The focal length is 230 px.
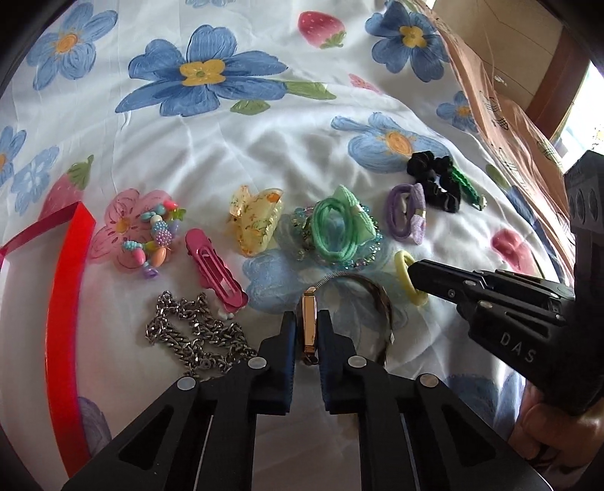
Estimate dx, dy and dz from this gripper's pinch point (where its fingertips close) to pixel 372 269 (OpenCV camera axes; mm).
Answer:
(39, -29, 3)

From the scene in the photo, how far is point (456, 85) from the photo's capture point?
36.1cm

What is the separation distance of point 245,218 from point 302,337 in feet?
0.229

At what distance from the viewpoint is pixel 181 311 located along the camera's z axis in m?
0.102

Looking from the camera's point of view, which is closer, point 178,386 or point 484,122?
point 178,386

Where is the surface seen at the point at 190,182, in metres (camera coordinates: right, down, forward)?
(-0.082, -0.054, 0.145)

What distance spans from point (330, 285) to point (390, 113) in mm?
298

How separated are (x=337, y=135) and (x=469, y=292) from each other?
18.3cm

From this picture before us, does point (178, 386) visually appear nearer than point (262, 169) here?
Yes

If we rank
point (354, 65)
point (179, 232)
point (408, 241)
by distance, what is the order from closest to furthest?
point (179, 232), point (408, 241), point (354, 65)

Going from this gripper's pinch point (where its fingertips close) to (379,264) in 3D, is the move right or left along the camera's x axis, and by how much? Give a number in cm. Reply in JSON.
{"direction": "right", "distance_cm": 4.4}

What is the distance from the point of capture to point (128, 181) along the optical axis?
139 mm

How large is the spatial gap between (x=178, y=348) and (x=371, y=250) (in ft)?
0.395

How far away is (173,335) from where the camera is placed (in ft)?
0.312

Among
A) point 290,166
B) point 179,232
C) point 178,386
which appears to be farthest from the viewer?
point 290,166

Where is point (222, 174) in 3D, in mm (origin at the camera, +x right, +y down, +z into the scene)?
(-60, -61, 152)

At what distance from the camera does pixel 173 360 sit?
8.8 cm

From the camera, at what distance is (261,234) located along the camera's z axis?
0.123 meters

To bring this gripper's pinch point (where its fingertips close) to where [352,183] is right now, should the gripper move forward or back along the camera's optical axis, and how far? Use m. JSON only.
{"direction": "forward", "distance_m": 0.035}

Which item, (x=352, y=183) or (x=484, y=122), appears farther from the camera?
(x=484, y=122)

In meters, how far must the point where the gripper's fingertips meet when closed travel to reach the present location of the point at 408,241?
0.085

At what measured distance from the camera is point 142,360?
0.278 ft

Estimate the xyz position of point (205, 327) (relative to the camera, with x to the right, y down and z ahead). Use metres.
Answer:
(-0.048, 0.033, 0.100)

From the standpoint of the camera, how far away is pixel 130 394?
74 mm

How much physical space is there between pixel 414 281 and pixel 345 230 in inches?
2.01

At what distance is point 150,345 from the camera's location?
9.0cm

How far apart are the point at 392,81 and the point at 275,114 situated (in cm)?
41.4
